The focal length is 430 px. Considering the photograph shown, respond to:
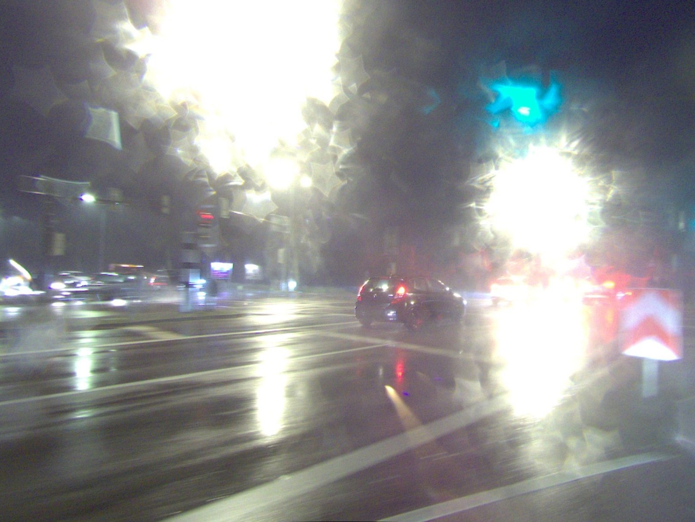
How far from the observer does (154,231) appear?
5734cm

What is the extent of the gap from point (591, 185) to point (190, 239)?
12.0 meters

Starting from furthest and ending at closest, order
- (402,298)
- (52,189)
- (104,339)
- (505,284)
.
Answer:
(52,189) → (505,284) → (402,298) → (104,339)

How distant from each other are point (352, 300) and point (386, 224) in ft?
118

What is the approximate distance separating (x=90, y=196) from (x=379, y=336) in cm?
2176

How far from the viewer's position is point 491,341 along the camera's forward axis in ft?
30.7

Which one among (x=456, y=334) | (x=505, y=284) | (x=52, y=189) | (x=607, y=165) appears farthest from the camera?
(x=52, y=189)

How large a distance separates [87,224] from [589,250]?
247 feet

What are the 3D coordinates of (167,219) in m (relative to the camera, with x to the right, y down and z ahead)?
(-23.71, -5.28, 56.54)

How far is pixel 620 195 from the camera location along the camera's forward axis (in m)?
5.04

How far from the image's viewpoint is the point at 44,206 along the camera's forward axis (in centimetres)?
2234

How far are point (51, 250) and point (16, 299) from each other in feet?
9.74

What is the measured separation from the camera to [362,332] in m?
10.3

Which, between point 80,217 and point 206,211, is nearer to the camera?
point 206,211

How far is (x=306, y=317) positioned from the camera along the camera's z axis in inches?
531

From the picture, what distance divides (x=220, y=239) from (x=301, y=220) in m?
11.5

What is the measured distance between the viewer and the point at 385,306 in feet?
35.1

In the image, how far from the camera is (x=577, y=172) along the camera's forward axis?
5.28 m

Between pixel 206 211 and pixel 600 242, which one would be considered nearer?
pixel 600 242

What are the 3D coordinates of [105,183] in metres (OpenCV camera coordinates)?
(-14.38, -4.39, 25.44)

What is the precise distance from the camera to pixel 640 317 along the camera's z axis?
4933 mm

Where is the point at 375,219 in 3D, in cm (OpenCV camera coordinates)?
(70, -100, 1087)

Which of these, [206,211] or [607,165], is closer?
[607,165]
